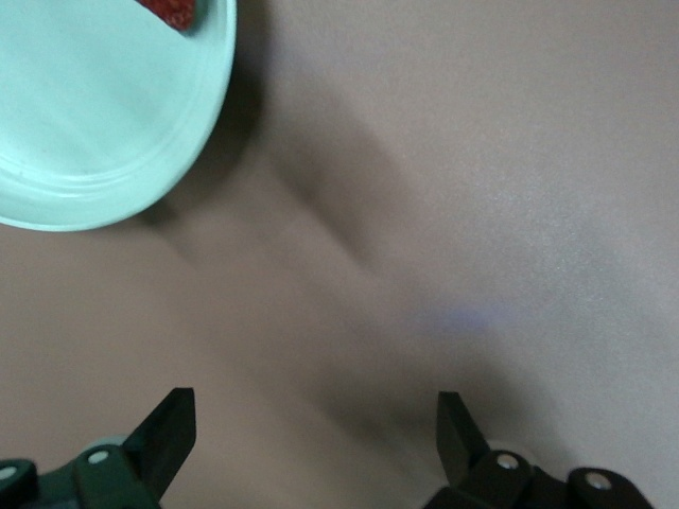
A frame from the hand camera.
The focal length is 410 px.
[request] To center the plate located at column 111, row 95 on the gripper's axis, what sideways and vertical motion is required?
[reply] left 0.096 meters / up 0.135 meters
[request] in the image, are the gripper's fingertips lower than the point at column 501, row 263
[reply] yes
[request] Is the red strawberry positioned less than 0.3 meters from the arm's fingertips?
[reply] yes
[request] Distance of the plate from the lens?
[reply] 0.188 meters
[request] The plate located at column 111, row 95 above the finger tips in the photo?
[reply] yes
